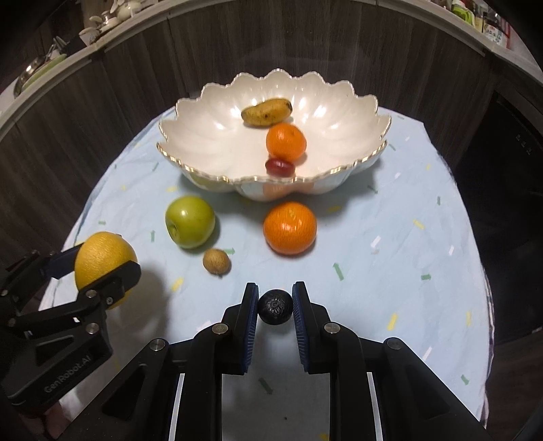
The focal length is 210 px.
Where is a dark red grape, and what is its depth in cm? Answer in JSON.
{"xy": [279, 166], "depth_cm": 21.4}
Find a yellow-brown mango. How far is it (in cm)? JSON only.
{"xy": [266, 112], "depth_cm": 25.7}
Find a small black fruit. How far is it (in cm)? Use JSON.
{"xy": [275, 307], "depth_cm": 11.2}
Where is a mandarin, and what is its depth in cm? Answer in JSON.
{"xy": [286, 141], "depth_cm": 21.1}
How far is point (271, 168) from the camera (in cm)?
21.7
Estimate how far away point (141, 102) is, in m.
0.587
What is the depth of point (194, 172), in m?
0.153
